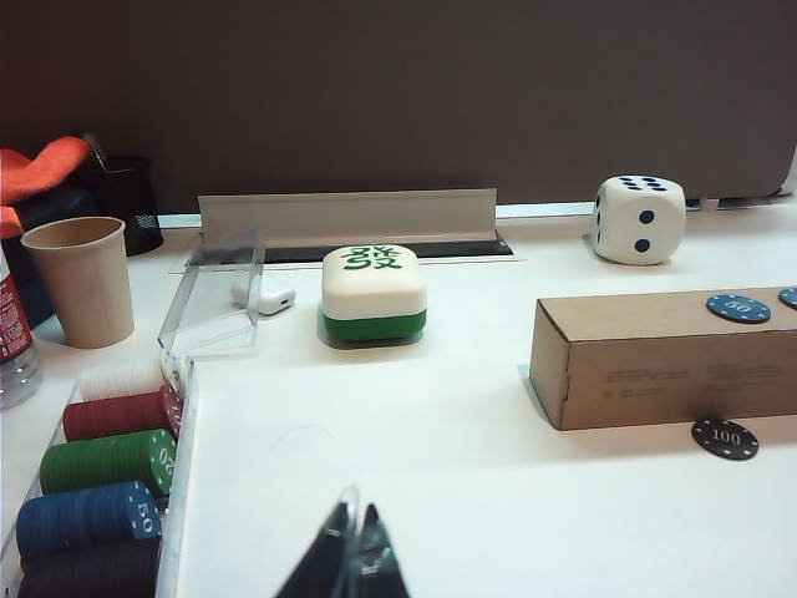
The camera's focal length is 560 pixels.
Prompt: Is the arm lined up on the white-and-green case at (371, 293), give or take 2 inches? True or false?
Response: False

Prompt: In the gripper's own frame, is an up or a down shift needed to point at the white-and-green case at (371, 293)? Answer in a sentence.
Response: In gripper coordinates, the vertical direction toward the white-and-green case at (371, 293) is down.

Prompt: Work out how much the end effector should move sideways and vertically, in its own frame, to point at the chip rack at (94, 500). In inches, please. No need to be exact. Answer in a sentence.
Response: To line the gripper up with the chip rack at (94, 500) in its own frame, it should move 6 inches to the left and 5 inches down.

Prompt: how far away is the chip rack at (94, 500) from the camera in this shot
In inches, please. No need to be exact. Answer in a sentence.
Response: The depth of the chip rack at (94, 500) is 11 inches.

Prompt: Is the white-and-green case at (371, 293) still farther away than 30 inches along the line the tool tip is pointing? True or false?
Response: False

